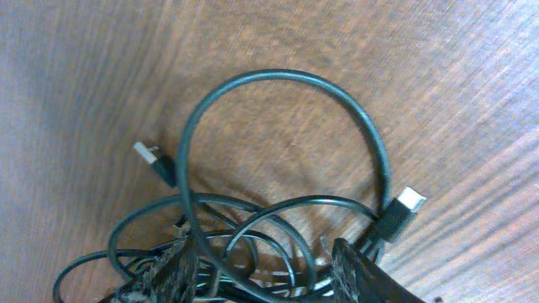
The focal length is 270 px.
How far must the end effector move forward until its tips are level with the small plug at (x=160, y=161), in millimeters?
55 millimeters from the fingertips.
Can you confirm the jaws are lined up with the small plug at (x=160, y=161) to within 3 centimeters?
no
